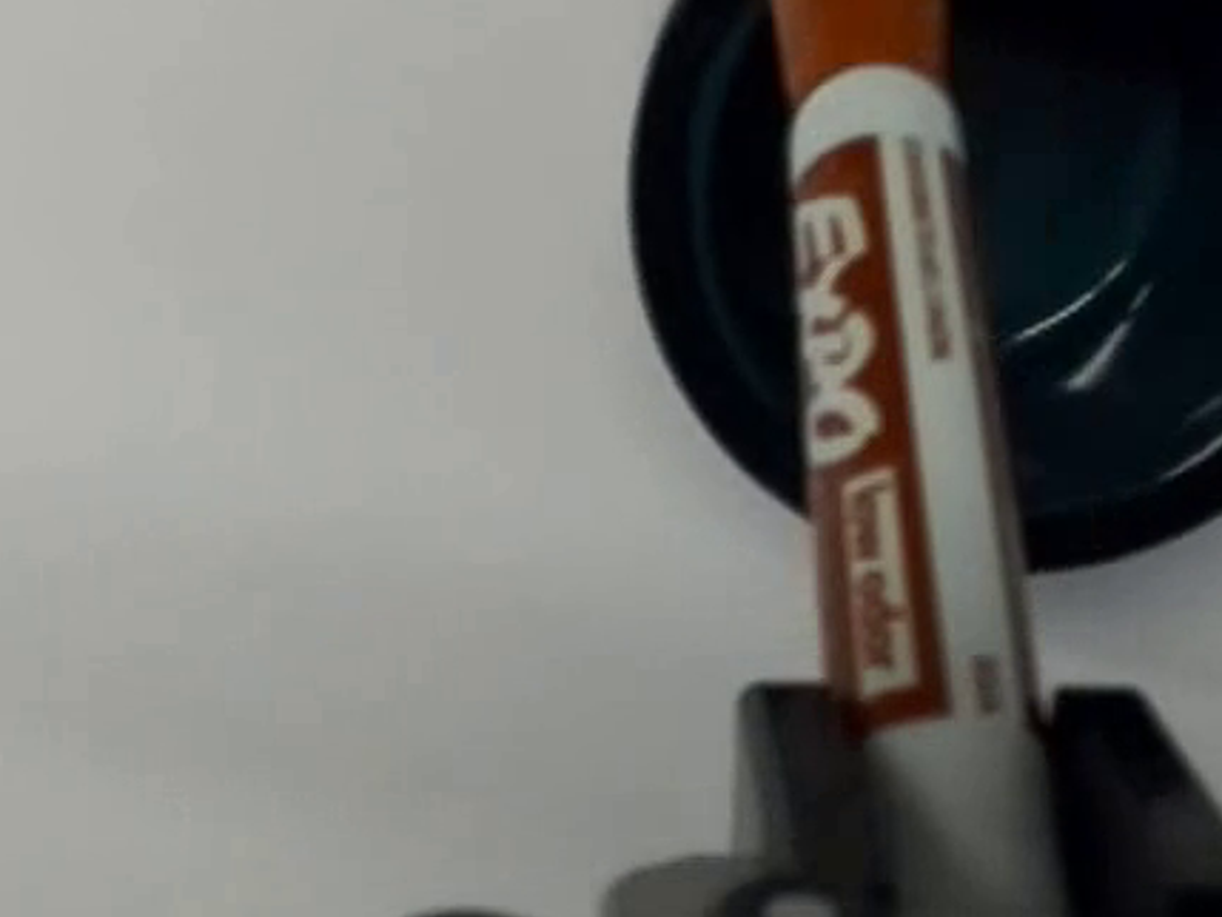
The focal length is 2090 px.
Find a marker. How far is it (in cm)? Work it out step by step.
Pixel: (918, 533)
Edge pixels: (808, 463), (1003, 438)
Apparent size = √((1003 − 808)² + (463 − 438)²) = 197 px
Actual size ≈ 1.8 cm
Distance = focal length × actual size ÷ apparent size = 2090 × 1.8 ÷ 197 = 19.1 cm
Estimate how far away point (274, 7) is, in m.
0.34
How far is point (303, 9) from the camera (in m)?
0.34
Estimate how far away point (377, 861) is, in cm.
39.2
